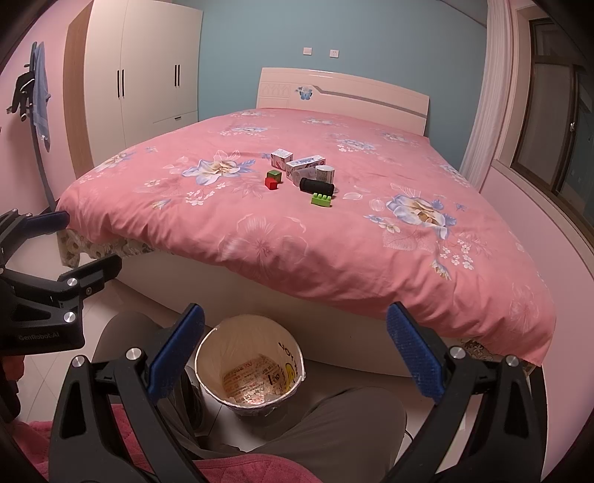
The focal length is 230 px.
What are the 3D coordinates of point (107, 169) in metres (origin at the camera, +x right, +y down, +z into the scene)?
(-0.755, -0.299, 0.650)

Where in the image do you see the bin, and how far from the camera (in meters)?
[249, 365], 0.691 meters

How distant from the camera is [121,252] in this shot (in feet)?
1.787

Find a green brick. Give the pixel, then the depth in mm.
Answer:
(322, 199), 498 mm

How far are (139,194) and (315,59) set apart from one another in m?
2.253

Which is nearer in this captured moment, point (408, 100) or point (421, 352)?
point (421, 352)

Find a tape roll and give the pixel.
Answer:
(325, 172)

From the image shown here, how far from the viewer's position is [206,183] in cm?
54.6

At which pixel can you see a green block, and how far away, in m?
[274, 175], 0.585 m

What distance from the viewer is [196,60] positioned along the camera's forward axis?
1.919 m

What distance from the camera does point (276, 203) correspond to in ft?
1.532

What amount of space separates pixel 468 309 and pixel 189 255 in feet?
1.788

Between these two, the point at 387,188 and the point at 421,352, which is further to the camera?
the point at 387,188

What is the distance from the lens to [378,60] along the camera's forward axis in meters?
1.589

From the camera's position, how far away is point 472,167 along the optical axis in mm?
1604

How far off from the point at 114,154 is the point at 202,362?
203.3cm

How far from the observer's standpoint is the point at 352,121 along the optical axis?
1.787 metres

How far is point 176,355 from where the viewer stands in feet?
0.263

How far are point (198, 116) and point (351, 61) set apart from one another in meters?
1.970

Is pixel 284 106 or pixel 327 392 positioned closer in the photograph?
pixel 327 392

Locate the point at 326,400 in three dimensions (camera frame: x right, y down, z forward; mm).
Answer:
(55, 270, 323)
